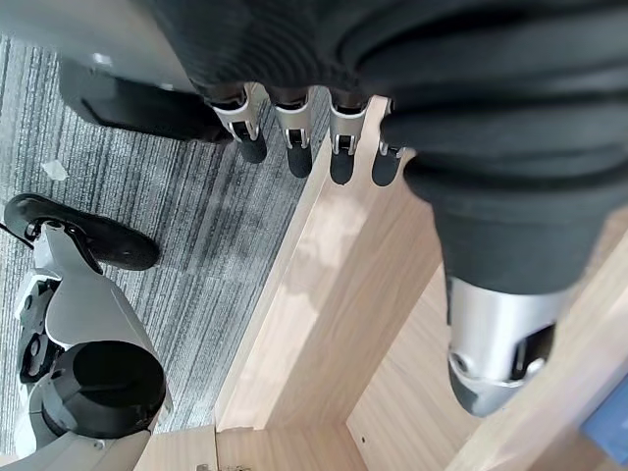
[request] How far does the surface at <363, 240> sit from the surface at <414, 212> in cm? Format: JSON
[reply] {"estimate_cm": 10}
[request] Does the surface at <87, 294> sit beyond the 21 centimeters mark from the camera? Format: JSON
[reply] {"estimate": true}
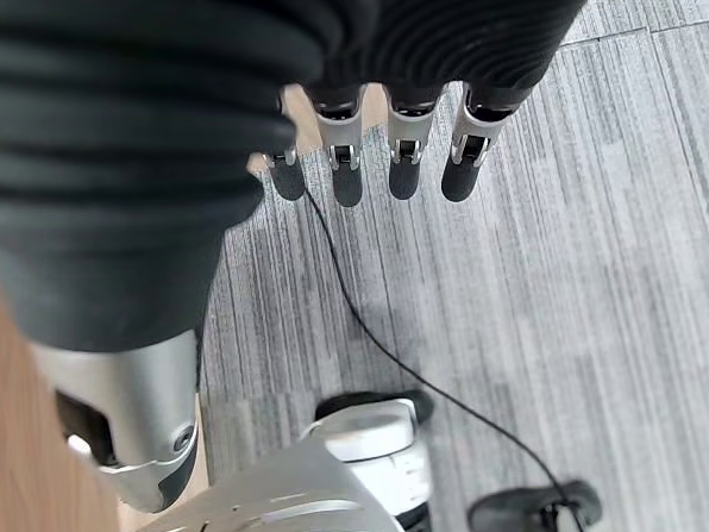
[request] How far does the surface at <218, 388> sit from the surface at <331, 379> in cm? Format: JSON
[reply] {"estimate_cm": 20}
[request] Does the surface at <149, 413> sit beyond the 9 centimeters mark from the camera? Format: JSON
[reply] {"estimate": false}
